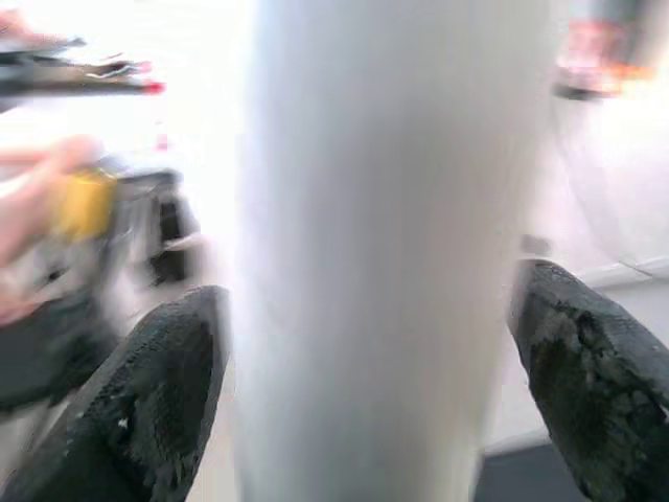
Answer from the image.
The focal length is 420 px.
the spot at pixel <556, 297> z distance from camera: 2.9 inches
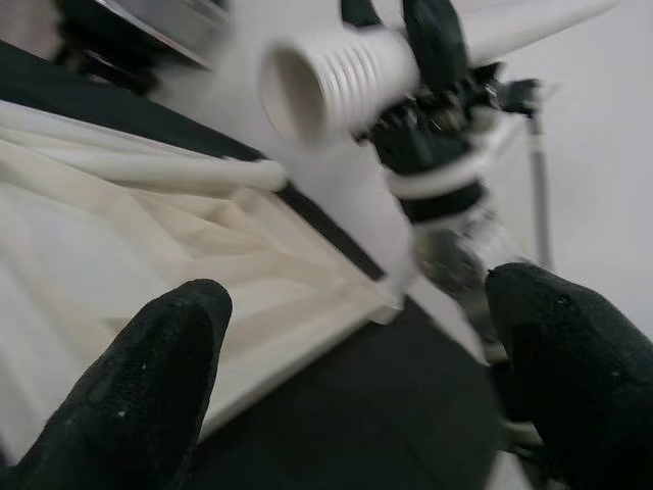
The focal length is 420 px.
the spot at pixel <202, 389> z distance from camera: 3.3 inches
